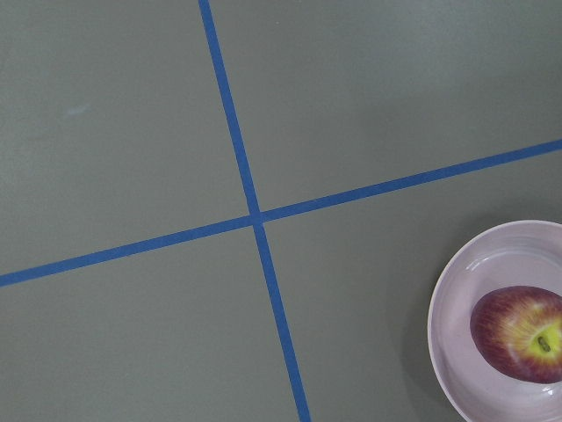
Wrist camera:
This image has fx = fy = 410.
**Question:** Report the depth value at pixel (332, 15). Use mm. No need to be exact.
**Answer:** 415

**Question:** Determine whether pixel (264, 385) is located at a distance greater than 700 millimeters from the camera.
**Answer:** No.

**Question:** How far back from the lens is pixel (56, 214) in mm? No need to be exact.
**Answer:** 382

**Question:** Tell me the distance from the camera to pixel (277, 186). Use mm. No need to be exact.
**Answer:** 393

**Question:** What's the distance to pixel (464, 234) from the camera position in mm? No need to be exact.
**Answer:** 393

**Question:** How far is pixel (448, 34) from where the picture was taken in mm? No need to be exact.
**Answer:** 417

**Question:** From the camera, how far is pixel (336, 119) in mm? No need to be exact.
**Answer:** 402

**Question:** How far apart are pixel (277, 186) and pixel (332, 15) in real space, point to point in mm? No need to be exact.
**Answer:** 186

